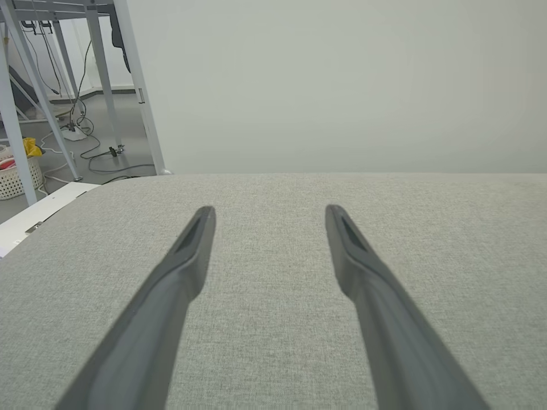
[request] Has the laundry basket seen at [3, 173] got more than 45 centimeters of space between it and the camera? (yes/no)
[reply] yes
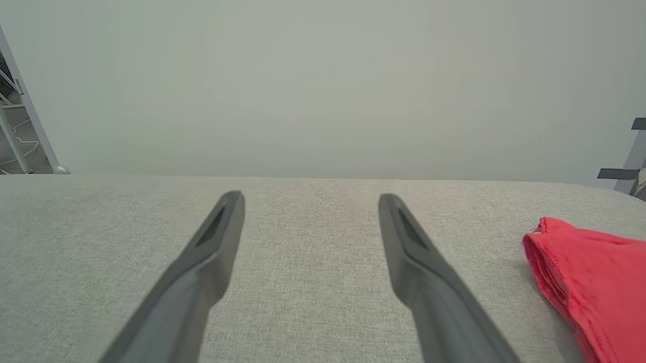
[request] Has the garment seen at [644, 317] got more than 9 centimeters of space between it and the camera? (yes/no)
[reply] yes
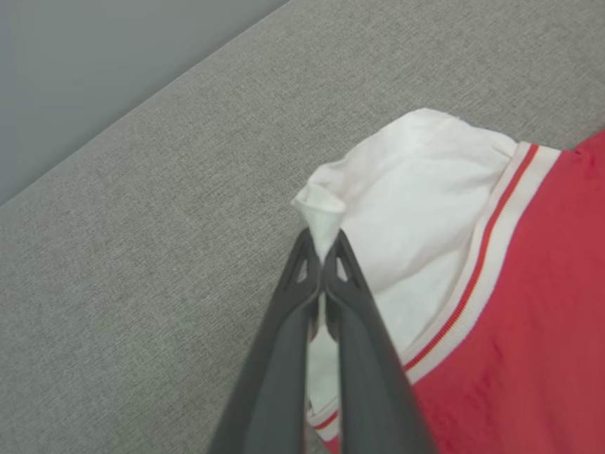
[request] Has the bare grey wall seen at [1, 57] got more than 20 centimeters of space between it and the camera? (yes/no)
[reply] yes
